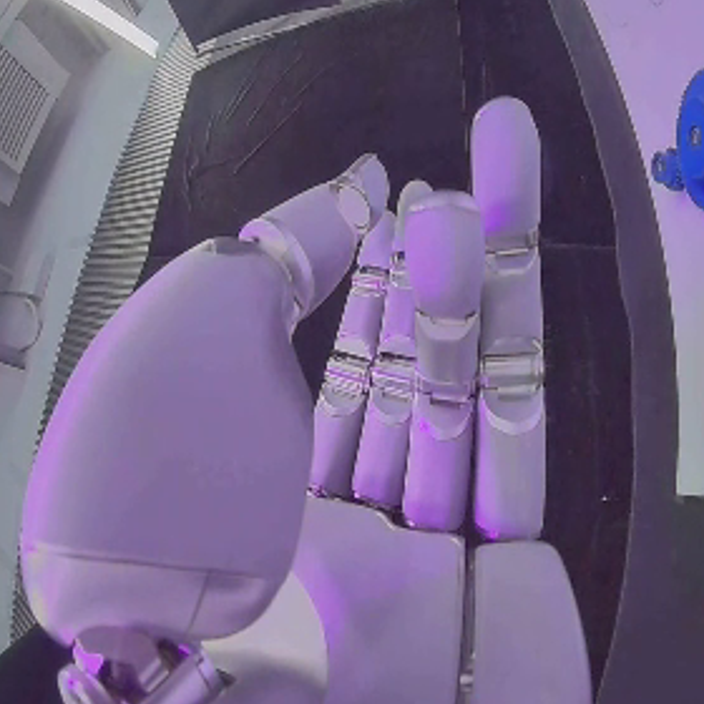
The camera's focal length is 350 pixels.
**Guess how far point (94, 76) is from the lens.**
That's 1.362 m.

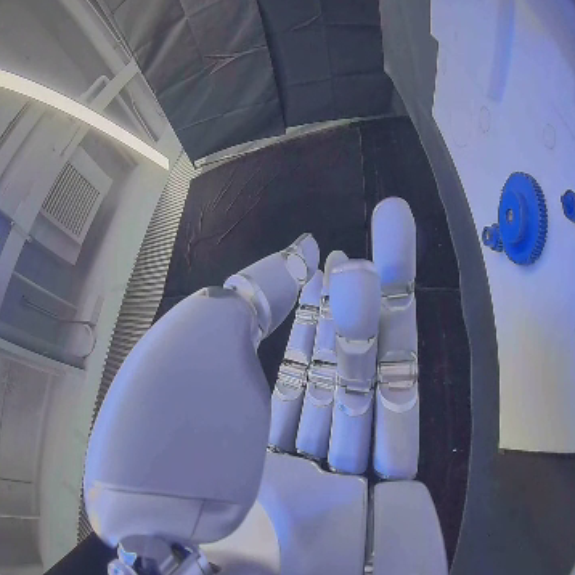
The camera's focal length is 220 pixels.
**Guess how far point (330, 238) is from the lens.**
That's 0.852 m.

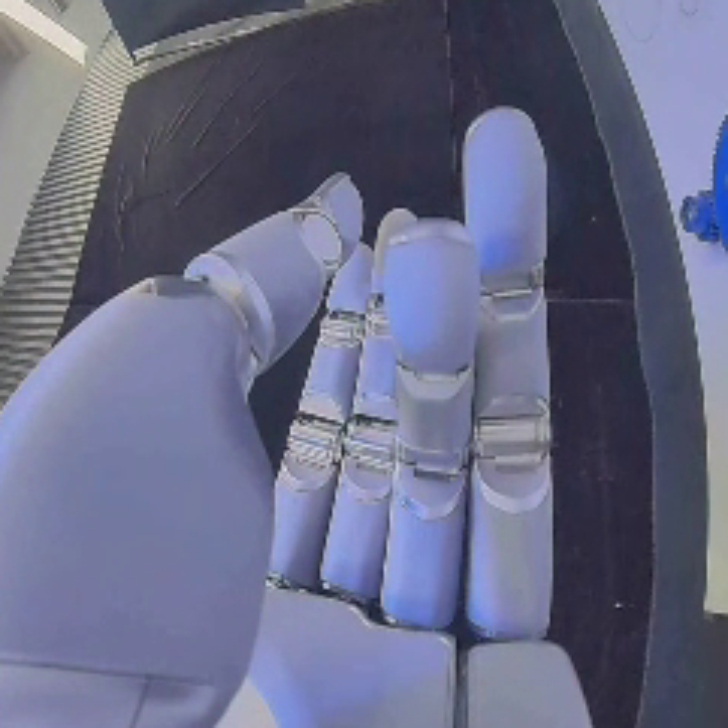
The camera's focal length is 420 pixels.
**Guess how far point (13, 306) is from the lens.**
That's 0.931 m.

